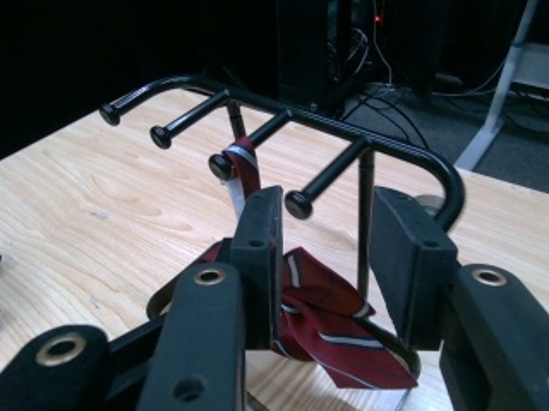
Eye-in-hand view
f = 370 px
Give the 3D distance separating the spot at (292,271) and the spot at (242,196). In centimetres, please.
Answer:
4.6
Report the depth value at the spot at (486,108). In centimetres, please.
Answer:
170.3
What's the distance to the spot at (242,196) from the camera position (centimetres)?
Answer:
19.1
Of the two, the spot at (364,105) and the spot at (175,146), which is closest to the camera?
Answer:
spot at (175,146)
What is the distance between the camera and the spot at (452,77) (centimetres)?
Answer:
189.9
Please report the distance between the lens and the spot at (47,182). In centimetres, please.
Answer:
50.0
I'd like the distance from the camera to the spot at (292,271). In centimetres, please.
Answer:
17.6
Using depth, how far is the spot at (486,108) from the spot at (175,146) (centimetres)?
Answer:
167.9
